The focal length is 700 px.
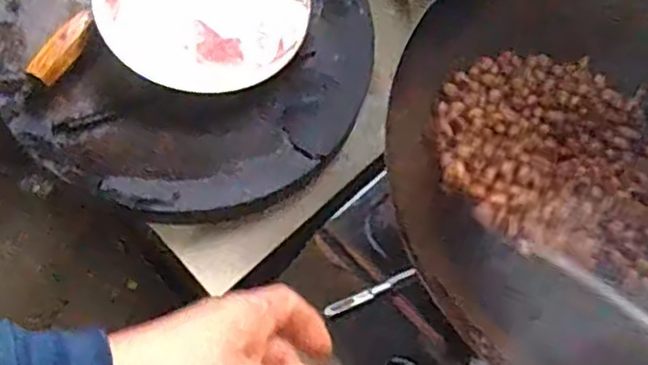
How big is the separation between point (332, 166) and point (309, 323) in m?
0.266

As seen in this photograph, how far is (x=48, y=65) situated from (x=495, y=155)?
1.270 feet

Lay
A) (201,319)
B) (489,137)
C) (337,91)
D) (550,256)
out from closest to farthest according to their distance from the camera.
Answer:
1. (201,319)
2. (550,256)
3. (489,137)
4. (337,91)

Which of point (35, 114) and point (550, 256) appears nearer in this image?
point (550, 256)

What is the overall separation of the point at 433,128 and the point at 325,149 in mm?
104

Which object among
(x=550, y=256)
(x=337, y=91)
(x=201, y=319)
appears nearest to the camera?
(x=201, y=319)

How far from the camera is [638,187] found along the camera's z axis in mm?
628

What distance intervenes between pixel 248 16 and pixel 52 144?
0.219 m

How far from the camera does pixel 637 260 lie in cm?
59.4

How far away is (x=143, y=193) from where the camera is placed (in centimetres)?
59.4

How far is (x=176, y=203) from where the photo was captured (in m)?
0.593

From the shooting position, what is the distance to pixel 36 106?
1.993 feet

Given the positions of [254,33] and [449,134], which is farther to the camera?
[254,33]

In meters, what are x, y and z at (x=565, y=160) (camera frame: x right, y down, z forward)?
(0.199, -0.020, 0.613)

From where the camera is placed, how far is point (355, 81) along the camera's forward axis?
2.155 ft

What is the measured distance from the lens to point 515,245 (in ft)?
1.776

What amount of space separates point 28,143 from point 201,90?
0.535 ft

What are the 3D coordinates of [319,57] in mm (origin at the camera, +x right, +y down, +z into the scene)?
(-5, -119, 661)

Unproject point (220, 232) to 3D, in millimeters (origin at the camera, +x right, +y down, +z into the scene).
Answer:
(-95, 46, 637)

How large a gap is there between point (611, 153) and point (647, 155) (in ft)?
0.103

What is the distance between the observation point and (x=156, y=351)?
0.316 metres

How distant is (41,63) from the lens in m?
0.585

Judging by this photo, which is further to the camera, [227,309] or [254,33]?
[254,33]
